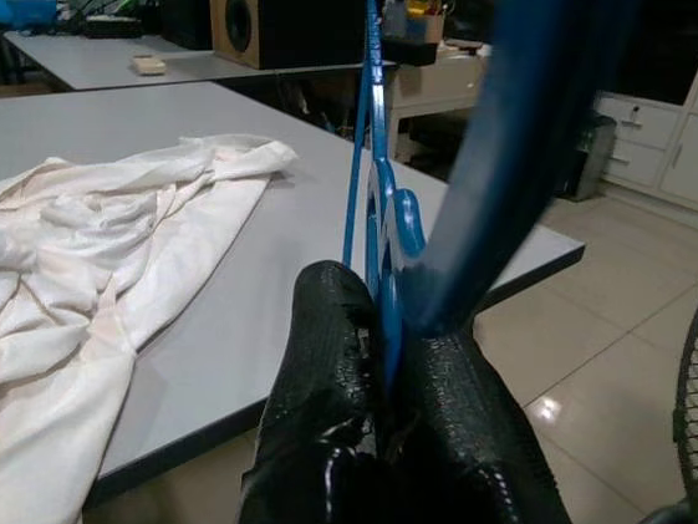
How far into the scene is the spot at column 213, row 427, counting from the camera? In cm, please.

approx. 23.1 centimetres

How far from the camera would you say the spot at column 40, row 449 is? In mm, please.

approx. 195 millimetres

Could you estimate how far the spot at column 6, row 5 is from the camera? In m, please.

approx. 1.196 metres

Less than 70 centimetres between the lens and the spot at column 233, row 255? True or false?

true

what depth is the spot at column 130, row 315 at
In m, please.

approx. 0.279 metres

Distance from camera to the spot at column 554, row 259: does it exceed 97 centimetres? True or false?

false

